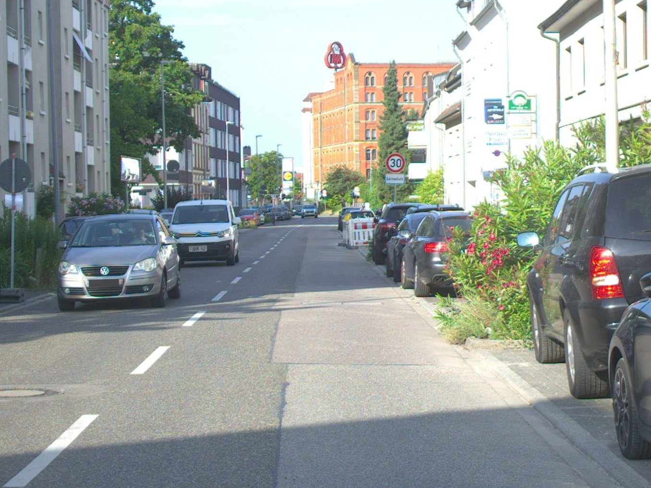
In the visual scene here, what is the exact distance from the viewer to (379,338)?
1845 centimetres

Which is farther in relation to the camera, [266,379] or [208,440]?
[266,379]

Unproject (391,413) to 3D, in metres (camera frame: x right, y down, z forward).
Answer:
(0.48, 1.23, 11.97)

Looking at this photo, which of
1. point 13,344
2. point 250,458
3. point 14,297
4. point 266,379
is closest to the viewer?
point 250,458

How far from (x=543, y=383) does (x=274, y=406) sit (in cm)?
265

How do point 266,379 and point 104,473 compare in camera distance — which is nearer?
point 104,473

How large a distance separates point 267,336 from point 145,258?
21.8ft

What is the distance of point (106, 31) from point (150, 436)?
70.5 metres

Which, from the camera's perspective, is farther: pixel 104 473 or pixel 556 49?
pixel 556 49

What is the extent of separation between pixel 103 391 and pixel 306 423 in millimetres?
2589

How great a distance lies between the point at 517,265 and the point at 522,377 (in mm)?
3580

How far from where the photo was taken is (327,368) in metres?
15.2

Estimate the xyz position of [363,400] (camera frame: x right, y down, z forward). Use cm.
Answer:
(30, 122, 1285)

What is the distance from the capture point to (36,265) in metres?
31.2

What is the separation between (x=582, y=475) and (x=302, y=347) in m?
8.20

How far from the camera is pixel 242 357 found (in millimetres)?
16347

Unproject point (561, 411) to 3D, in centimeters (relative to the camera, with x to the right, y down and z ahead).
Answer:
(173, 122, 1199)

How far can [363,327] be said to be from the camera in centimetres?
2000

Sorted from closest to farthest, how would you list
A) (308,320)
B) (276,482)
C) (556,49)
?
(276,482)
(308,320)
(556,49)

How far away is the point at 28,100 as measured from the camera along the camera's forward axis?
5992cm

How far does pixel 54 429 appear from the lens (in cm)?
1114

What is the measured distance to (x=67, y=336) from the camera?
765 inches

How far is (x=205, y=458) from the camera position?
9942 millimetres
